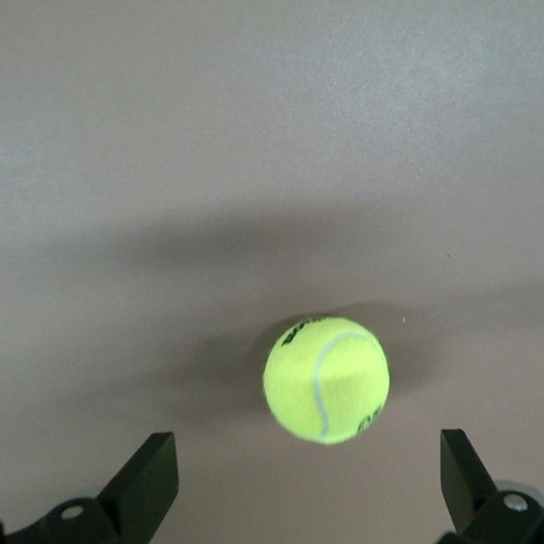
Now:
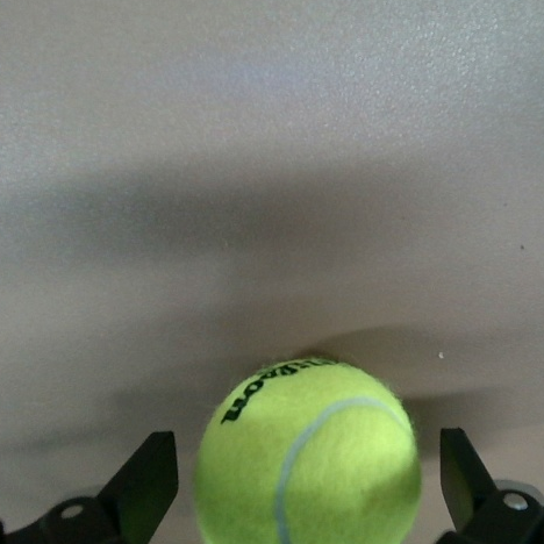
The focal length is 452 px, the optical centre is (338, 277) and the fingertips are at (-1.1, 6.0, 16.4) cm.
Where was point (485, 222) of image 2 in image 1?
[428, 241]
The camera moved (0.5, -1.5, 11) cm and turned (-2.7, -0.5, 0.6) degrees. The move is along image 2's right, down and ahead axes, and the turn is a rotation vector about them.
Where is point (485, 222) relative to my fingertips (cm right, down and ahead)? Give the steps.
In image 1: (428, 241)
Lens distortion: small
Corrected for the turn = (428, 241) rotated by (2.7, 0.5, -0.6) degrees = (432, 218)
Shift in x = 432 − 485 = -53 px
Pixels from centre = 432 − 338 = 94 px
Depth = (focal length × move right − pixels from centre × move ahead) / shift = (452 × 0.5 − 94 × 11) / (-53) = (226 − 1034) / (-53) = -808 / (-53) = 15.2 cm
Right of the camera = (x − centre x) × depth / focal length = (485 − 338) × 15.2 / 452 = 4.9 cm
Down from the camera = (y − centre y) × depth / focal length = (222 − 277) × 15.2 / 452 = -1.8 cm
Offset = (right, down, depth) − fingertips = (4.9, -1.8, 15.2) − (-1.1, 6.0, 16.4) = (6.0, -7.8, -1.2) cm
Between the fingers? no
